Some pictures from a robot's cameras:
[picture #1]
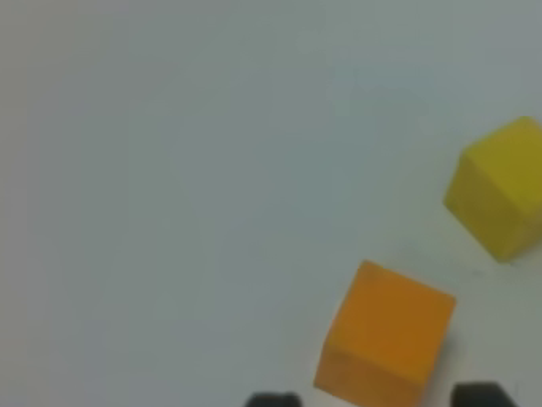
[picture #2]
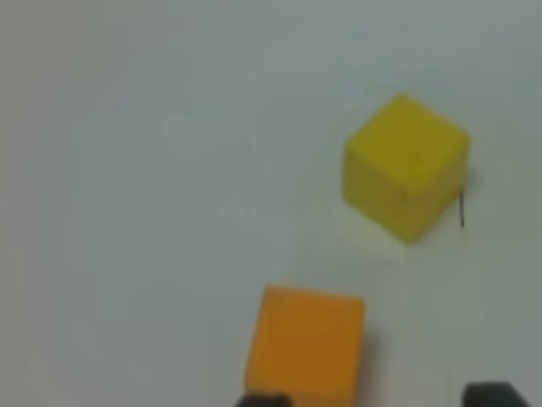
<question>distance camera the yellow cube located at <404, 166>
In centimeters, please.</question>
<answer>40.6</answer>
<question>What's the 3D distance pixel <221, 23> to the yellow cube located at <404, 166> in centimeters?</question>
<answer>16.0</answer>
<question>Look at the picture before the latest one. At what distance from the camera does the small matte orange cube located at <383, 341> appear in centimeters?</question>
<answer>35.8</answer>
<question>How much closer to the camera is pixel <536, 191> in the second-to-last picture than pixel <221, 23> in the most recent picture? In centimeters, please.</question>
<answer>11.4</answer>
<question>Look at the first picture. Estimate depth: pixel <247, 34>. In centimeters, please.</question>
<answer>50.2</answer>
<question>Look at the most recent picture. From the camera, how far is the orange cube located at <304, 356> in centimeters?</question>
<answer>35.9</answer>
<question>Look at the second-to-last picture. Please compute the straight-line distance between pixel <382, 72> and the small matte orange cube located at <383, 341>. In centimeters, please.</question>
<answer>18.2</answer>
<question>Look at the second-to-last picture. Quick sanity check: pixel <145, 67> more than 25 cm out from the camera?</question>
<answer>Yes.</answer>
